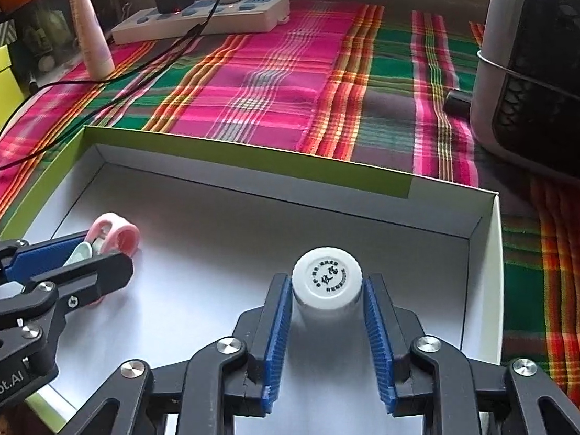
estimated width of the white-capped bottle at 327,282:
1.0 inches
Distance (the white-capped bottle at 327,282, the grey-and-black heater at 573,67):
6.1 inches
the grey-and-black heater at 573,67 depth estimate:
4.4 inches
camera range to the white-capped bottle at 327,282:
4.6 inches
